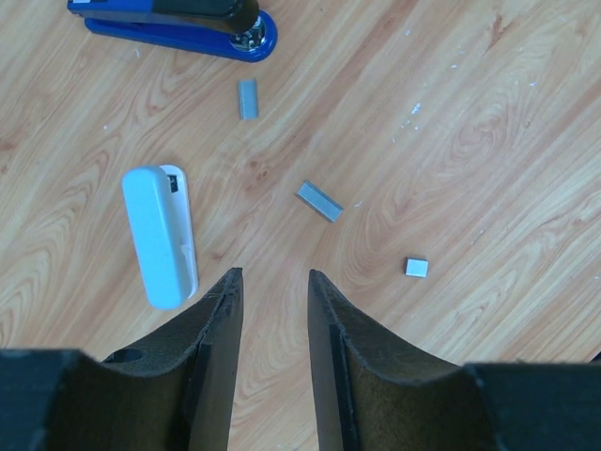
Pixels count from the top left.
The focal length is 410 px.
Assess if point column 330, row 225 is at a larger distance from the camera than point column 137, row 174.
yes

Please verify whether the lens is less than 20 cm from point column 417, row 248.
no

how far away is the desk located at column 483, row 140 from the camera in this shot
Answer in centimeters.
approximately 29.4 cm

Check whether the distance from the camera to point column 153, row 218 exceeds 57 cm.
no

Estimate how far from the lens point column 408, row 163 is. Answer in centimeters.
approximately 30.1 cm

